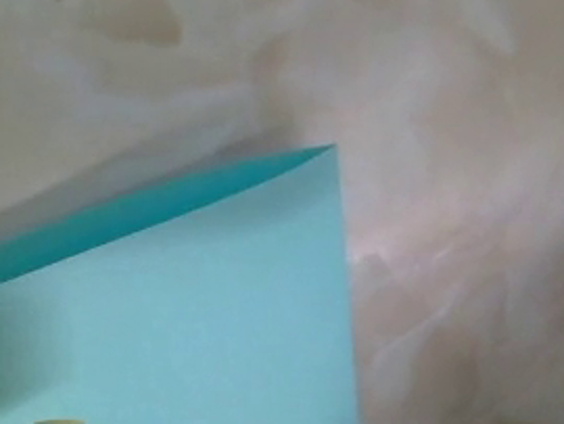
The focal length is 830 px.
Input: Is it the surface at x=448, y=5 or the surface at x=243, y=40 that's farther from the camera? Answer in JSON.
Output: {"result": "surface at x=448, y=5"}
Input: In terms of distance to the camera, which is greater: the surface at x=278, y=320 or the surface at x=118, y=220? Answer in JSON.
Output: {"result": "surface at x=278, y=320"}
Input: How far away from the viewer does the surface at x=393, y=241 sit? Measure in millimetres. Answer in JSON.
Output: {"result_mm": 145}
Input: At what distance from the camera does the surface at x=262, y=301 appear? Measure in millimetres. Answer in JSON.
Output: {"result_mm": 130}
